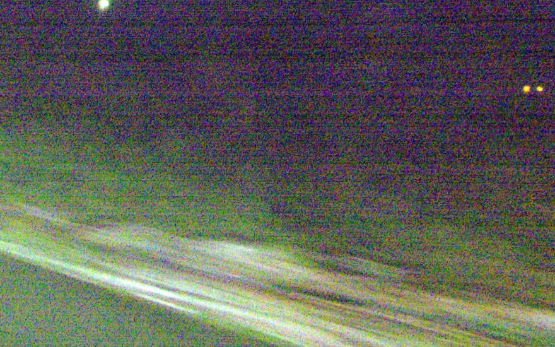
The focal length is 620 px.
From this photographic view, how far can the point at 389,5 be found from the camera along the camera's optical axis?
1449 cm

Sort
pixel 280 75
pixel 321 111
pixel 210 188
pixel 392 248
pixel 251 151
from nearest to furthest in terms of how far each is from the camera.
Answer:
pixel 392 248 < pixel 210 188 < pixel 251 151 < pixel 321 111 < pixel 280 75

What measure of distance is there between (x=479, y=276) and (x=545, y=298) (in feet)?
2.26

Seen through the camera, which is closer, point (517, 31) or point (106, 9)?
point (517, 31)

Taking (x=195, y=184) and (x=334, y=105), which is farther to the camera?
(x=334, y=105)

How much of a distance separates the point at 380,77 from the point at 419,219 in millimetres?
4014

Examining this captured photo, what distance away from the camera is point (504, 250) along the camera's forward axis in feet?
29.3

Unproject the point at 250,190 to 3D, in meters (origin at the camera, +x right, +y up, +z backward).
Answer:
(-0.46, -0.26, -10.19)

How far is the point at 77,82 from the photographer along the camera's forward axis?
1316cm

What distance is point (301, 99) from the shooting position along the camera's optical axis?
40.5 ft

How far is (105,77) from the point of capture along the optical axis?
1344 cm

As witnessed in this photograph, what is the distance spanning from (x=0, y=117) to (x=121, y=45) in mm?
3407

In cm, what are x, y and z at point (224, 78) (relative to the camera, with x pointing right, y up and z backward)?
(-112, 196, -1333)

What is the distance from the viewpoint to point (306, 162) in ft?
35.4

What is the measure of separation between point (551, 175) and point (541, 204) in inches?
34.0

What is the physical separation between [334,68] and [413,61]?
5.03ft

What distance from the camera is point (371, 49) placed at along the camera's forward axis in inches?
531

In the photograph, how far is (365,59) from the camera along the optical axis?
13054mm

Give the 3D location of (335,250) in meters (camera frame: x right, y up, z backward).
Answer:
(0.74, -0.98, -8.78)

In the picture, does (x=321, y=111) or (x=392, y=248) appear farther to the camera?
(x=321, y=111)

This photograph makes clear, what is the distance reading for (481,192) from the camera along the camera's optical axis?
9943 millimetres

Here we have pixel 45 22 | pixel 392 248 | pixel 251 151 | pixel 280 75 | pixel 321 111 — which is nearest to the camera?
pixel 392 248

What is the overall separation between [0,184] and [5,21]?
18.2ft
